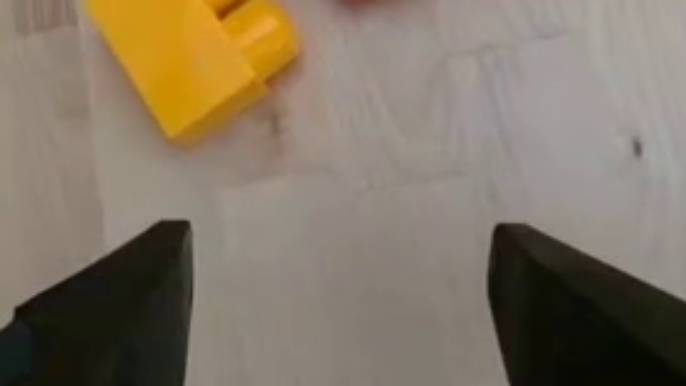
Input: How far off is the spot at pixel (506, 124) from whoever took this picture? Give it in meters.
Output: Approximately 0.299 m.
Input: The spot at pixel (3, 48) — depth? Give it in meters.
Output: Maybe 0.318 m.
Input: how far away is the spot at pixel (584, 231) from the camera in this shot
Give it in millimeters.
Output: About 295 mm from the camera.
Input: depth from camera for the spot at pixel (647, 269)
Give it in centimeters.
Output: Estimated at 29.3 cm.
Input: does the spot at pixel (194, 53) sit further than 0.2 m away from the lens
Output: Yes
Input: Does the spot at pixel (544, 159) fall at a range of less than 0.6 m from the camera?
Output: Yes
